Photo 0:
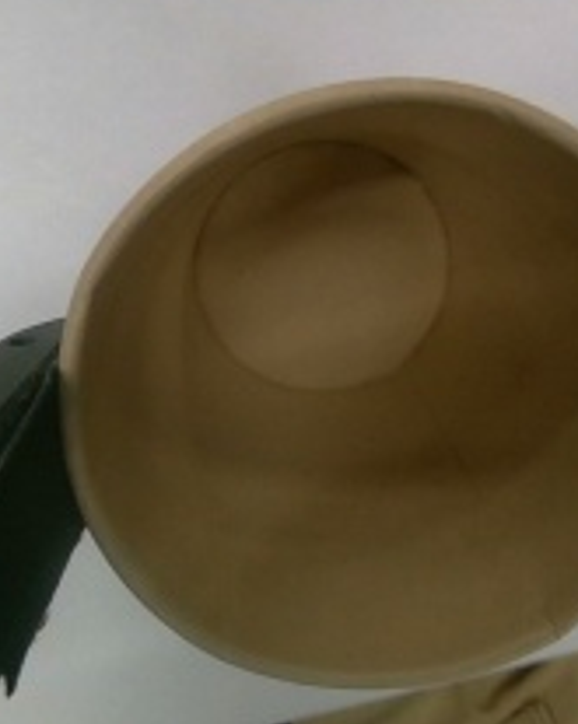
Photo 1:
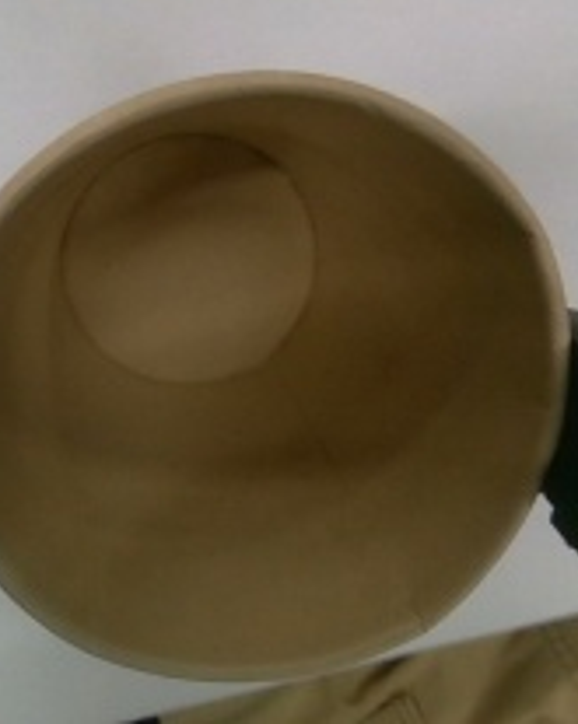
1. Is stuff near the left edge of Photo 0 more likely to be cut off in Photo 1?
yes
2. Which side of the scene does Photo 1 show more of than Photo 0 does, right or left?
right
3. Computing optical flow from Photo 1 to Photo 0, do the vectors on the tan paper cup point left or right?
right
